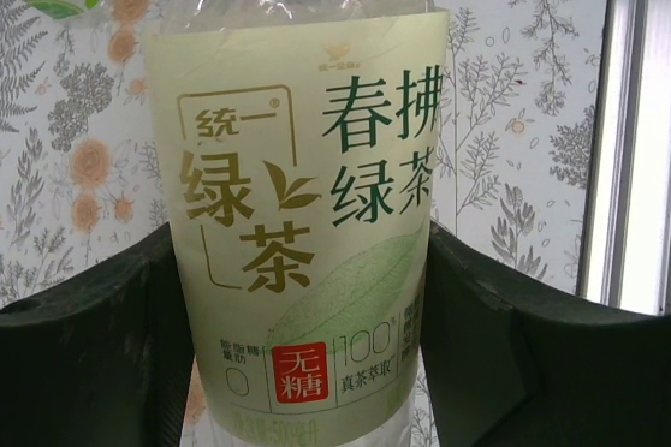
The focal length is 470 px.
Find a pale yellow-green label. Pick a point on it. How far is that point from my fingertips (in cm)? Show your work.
Where the fingertips would meet: at (306, 219), depth ≈ 14.9 cm
Pale yellow-green label: at (297, 131), depth ≈ 8.5 cm
Forward = object depth - fingertip depth = 8.5 - 14.9 = -6.4 cm
Right of the fingertips ≈ -0.2 cm
Down from the fingertips ≈ -2.4 cm
Total distance = √(forward² + right² + down²) = √((-6.4)² + (-0.2)² + (-2.4)²) = 6.8 cm
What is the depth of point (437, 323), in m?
0.108
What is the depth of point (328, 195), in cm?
9.0
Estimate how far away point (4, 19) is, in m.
0.458
